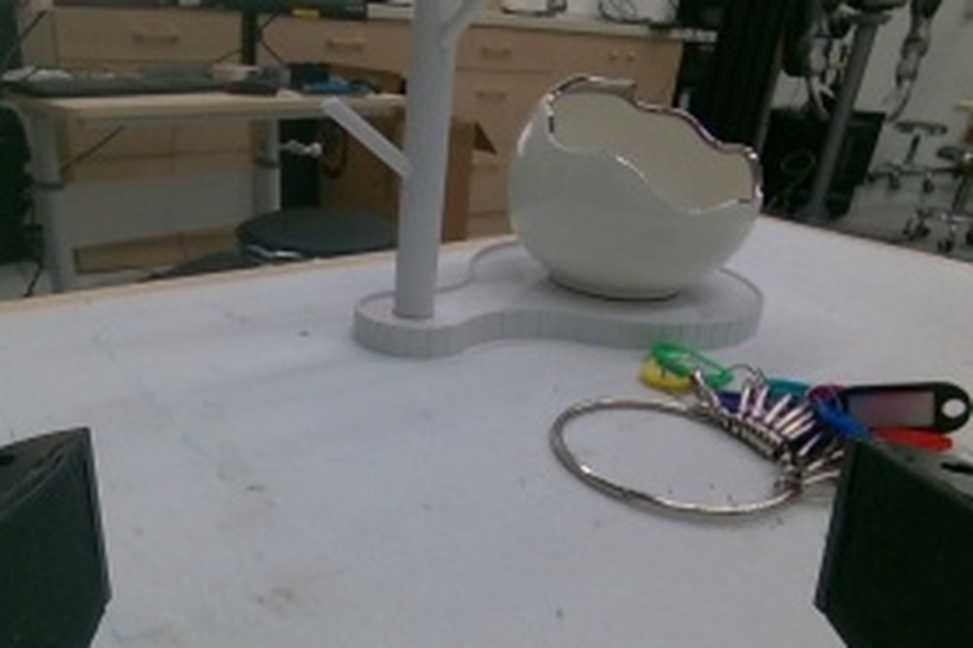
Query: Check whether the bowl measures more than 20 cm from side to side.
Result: No.
